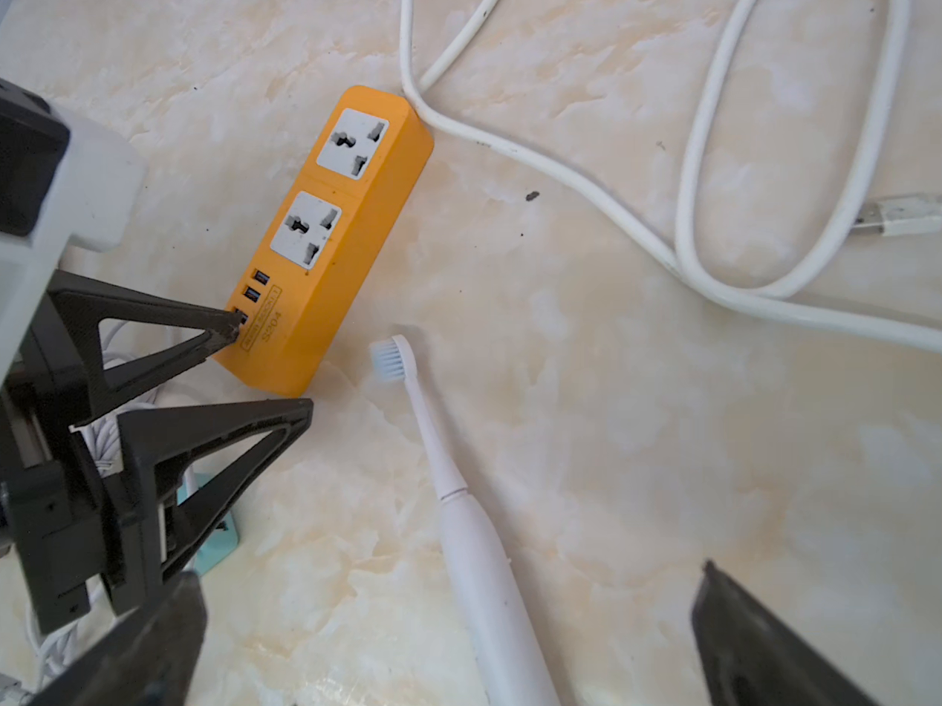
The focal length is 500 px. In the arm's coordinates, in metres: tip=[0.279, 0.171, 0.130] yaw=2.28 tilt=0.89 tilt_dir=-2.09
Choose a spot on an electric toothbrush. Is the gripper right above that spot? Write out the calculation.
Electric toothbrush: at (466, 545)
Going straight down, the gripper lands at: (562, 564)
Error right in the picture ≈ -0.033 m
Error up in the picture ≈ 0.006 m
Picture right, in the arm's axes = (cos(yaw), sin(yaw)) = (cos(2.28), sin(2.28)) = (-0.651, 0.759)
Picture up, in the arm's axes = (-sin(yaw), cos(yaw)) = (-0.759, -0.651)
Move = error right × picture right + error up × picture up = -0.033 × (-0.651, 0.759) + 0.006 × (-0.759, -0.651) = (0.017, -0.029) m
Target = tip + move = (0.279, 0.171) + (0.017, -0.029) = (0.296, 0.142) m
Length of the move = √(0.017² + (-0.029)²) = 0.034 m
Lined up (within 0.02 m)? 0.034 ≥ 0.02, so no
